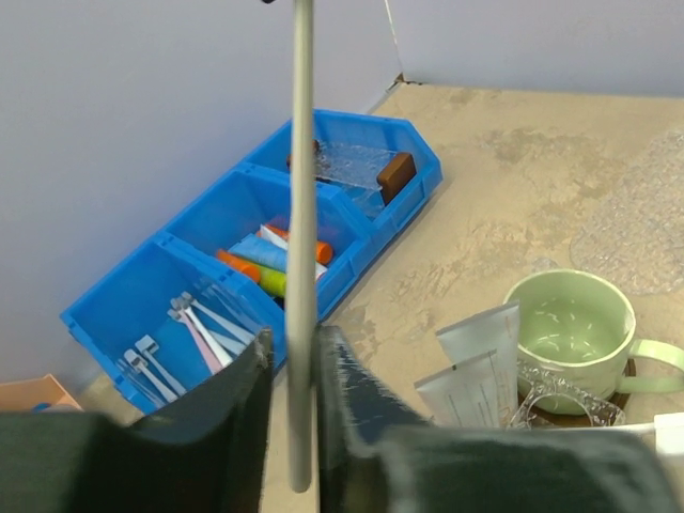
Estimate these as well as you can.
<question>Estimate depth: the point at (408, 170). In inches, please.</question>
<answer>approx. 23.7 inches</answer>
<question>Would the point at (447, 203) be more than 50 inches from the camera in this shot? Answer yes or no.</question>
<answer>no</answer>
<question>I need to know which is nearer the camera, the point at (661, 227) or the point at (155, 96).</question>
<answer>the point at (661, 227)</answer>
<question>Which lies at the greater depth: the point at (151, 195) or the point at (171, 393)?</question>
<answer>the point at (151, 195)</answer>
